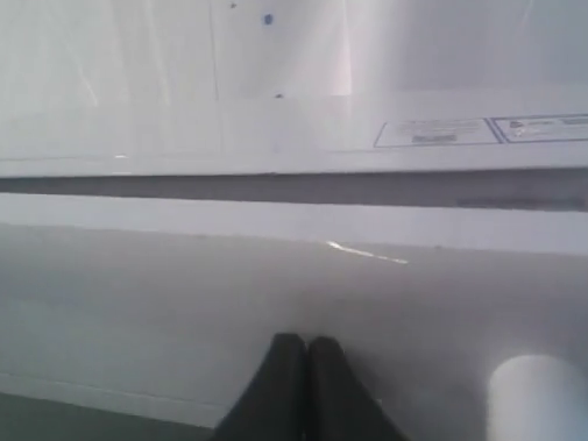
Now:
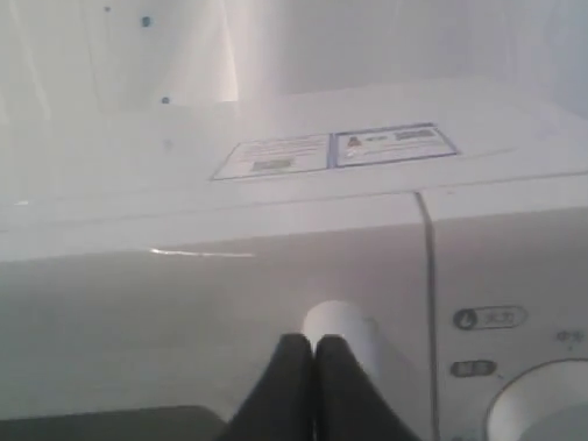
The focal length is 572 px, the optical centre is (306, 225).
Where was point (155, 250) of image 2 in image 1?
moved
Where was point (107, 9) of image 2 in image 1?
[233, 6]
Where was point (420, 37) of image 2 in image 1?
[548, 36]
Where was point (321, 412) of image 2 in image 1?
on the gripper
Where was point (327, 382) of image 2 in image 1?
on the gripper
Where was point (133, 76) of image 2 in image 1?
[251, 71]
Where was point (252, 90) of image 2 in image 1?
[366, 87]
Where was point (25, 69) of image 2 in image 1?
[152, 63]
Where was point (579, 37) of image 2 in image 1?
out of view
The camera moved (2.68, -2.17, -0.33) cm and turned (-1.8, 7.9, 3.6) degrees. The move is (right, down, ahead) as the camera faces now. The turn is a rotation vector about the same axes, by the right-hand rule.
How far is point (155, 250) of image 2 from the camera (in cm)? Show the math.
Same point in image 1: it moved, so can't triangulate
Depth by eye ≈ 15.7 cm
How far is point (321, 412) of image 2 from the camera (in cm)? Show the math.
Same point in image 1: it moves with the camera, so can't triangulate
Depth by eye ≈ 9.7 cm
